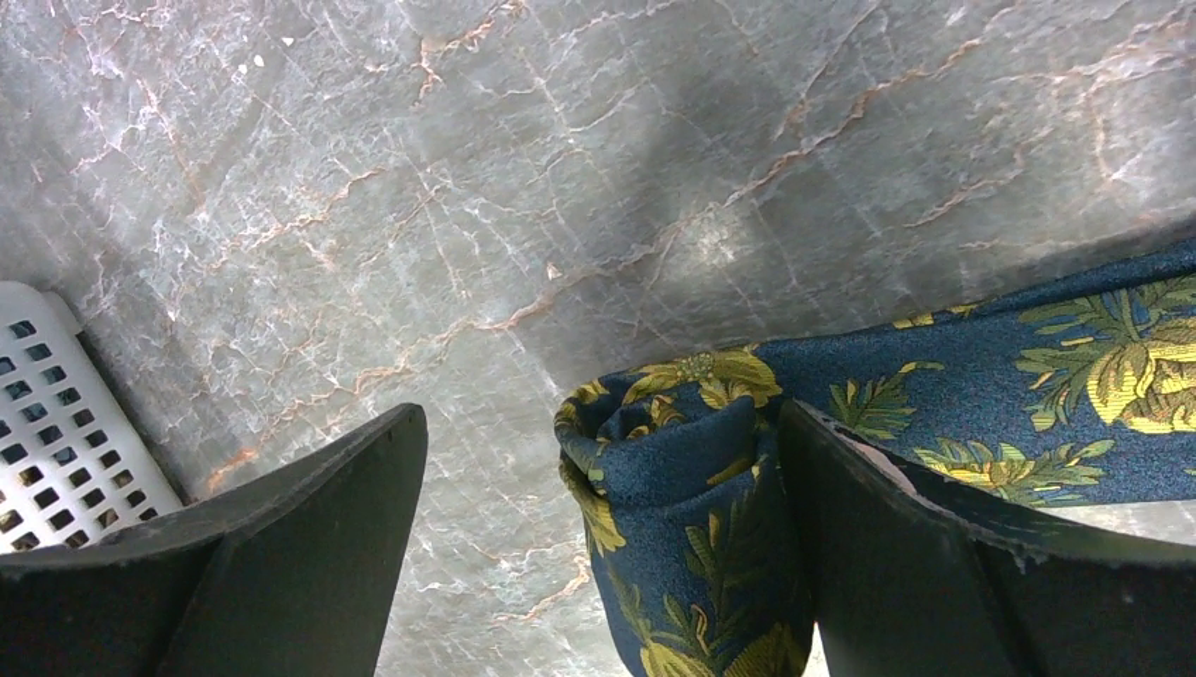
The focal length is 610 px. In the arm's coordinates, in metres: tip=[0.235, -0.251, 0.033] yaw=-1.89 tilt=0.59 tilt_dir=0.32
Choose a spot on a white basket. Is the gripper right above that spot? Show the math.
White basket: at (85, 487)
Spot straight below the gripper: (630, 377)
Gap right in the image ≈ -0.227 m
Gap up in the image ≈ -0.077 m
Image right, in the arm's axes = (cos(yaw), sin(yaw)) = (cos(-1.89), sin(-1.89)) = (-0.314, -0.949)
Image up, in the arm's axes = (-sin(yaw), cos(yaw)) = (0.949, -0.314)
Move = gap right × image right + gap up × image up = -0.227 × (-0.314, -0.949) + (-0.077) × (0.949, -0.314) = (-0.002, 0.240) m
Goal = tip + move = (0.235, -0.251) + (-0.002, 0.240) = (0.233, -0.011) m
Distance to move = √((-0.002)² + 0.240²) = 0.240 m
Lined up (within 0.02 m)? 0.240 ≥ 0.02, so no
